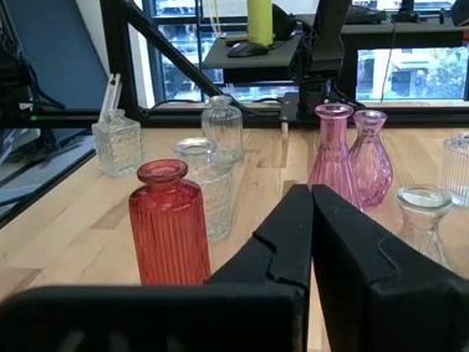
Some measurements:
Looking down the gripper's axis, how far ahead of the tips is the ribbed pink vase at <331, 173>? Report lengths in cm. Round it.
25
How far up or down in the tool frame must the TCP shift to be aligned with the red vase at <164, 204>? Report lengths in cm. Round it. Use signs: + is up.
-9
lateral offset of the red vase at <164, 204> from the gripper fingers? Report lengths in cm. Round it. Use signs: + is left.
9
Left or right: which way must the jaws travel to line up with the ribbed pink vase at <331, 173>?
right
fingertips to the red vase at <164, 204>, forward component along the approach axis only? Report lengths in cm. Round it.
14
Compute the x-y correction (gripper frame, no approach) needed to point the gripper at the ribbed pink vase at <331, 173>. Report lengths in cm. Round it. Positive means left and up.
[-4, -12]
